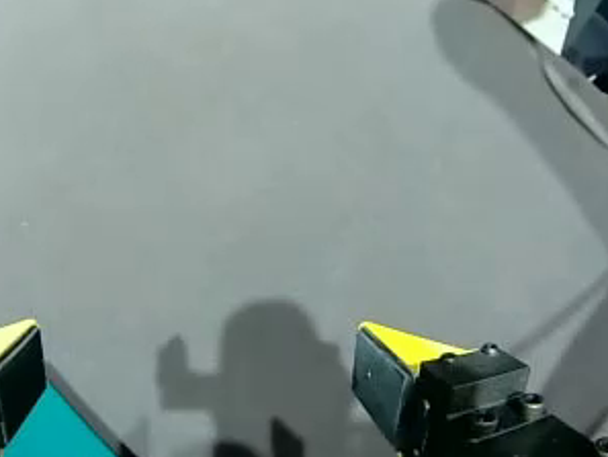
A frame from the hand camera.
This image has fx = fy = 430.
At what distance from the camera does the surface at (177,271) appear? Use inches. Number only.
12.5
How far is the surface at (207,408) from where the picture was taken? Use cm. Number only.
28.9
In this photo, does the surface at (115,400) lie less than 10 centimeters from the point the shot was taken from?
Nope.
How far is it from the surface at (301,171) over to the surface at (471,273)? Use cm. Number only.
17.0
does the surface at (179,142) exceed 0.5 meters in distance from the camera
Nope.
